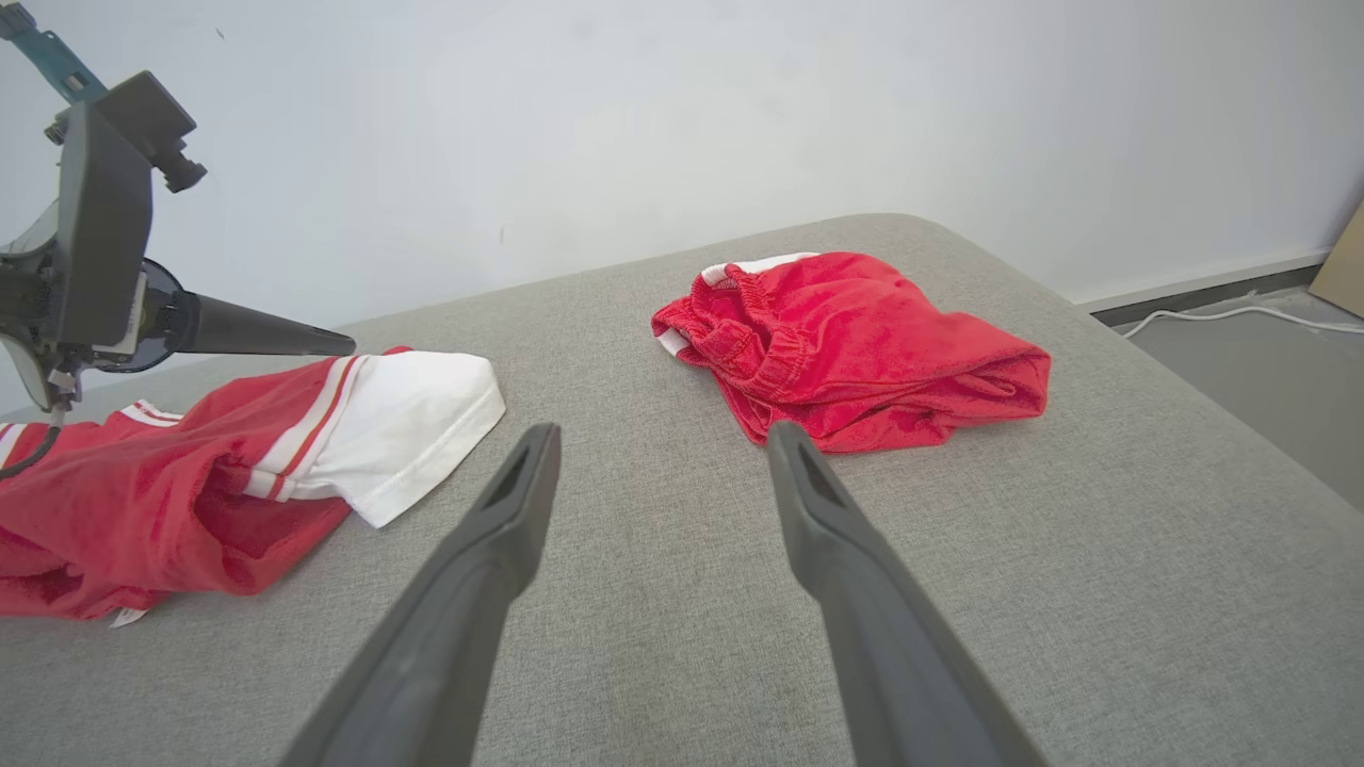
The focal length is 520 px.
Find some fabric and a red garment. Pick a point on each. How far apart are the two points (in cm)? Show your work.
Fabric: at (1130, 552), depth ≈ 21.3 cm
Red garment: at (831, 353), depth ≈ 25.5 cm
Offset in the image plane ≈ 14.5 cm
Depth offset = 25.5 - 21.3 = 4.2 cm
Distance = √(offset in the image plane² + depth offset²) = √(14.5² + 4.2²) = 15.1 cm
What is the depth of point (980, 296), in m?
0.373
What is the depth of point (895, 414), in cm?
25.8
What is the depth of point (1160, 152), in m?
0.700
